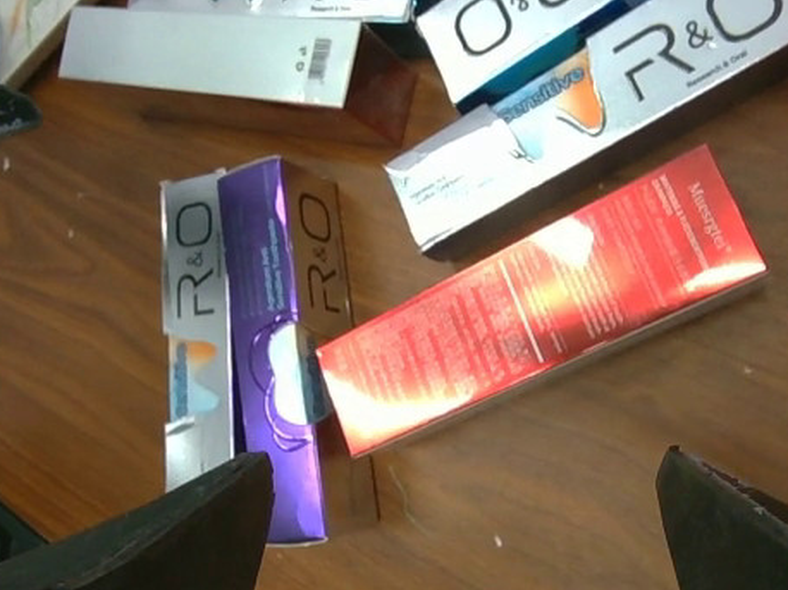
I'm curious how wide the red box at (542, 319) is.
0.056 m.
